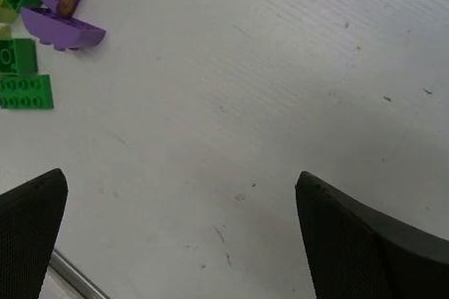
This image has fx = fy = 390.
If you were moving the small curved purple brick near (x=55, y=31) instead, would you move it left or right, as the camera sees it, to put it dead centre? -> Right.
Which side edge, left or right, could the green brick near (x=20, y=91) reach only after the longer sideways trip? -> Right.
